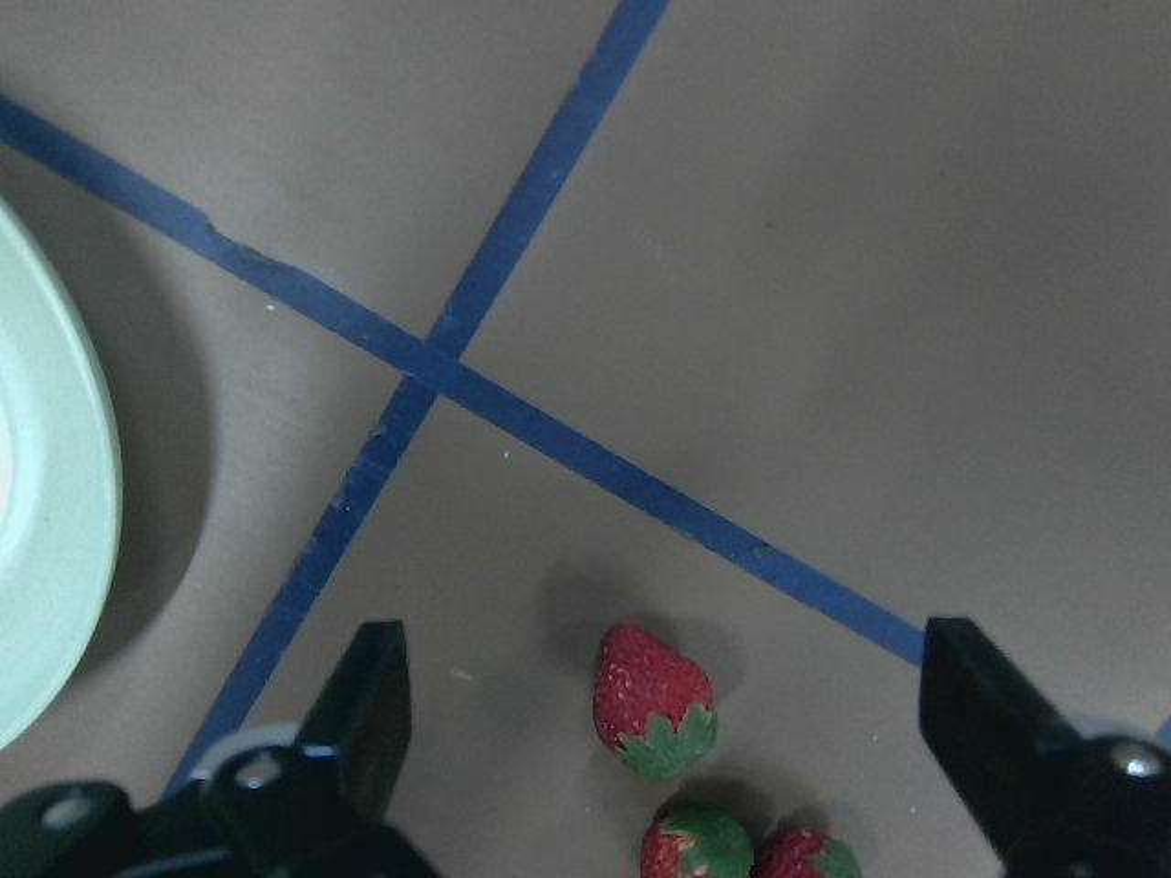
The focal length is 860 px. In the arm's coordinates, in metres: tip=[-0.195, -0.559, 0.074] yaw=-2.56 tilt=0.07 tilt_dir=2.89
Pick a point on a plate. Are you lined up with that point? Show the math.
Plate: at (59, 438)
Spot straight below the gripper: (636, 515)
Gap right in the picture ~ -0.138 m
Gap up in the picture ~ 0.029 m
Picture right, in the arm's axes = (cos(yaw), sin(yaw)) = (cos(-2.56), sin(-2.56)) = (-0.836, -0.549)
Picture up, in the arm's axes = (-sin(yaw), cos(yaw)) = (0.549, -0.836)
Move = gap right * picture right + gap up * picture up = -0.138 * (-0.836, -0.549) + 0.029 * (0.549, -0.836) = (0.131, 0.052) m
Goal = tip + move = (-0.195, -0.559) + (0.131, 0.052) = (-0.064, -0.507) m
Distance to move = sqrt(0.131**2 + 0.052**2) = 0.141 m
Lined up (within 0.02 m)? 0.141 >= 0.02, so no
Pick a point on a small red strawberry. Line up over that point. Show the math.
Small red strawberry: at (652, 694)
Spot straight below the gripper: (636, 515)
Gap right in the picture ~ 0.002 m
Gap up in the picture ~ -0.041 m
Picture right, in the arm's axes = (cos(yaw), sin(yaw)) = (cos(-2.56), sin(-2.56)) = (-0.836, -0.549)
Picture up, in the arm's axes = (-sin(yaw), cos(yaw)) = (0.549, -0.836)
Move = gap right * picture right + gap up * picture up = 0.002 * (-0.836, -0.549) + (-0.041) * (0.549, -0.836) = (-0.024, 0.033) m
Goal = tip + move = (-0.195, -0.559) + (-0.024, 0.033) = (-0.219, -0.526) m
Distance to move = sqrt((-0.024)**2 + 0.033**2) = 0.041 m
Lined up already (within 0.02 m)? 0.041 >= 0.02, so no
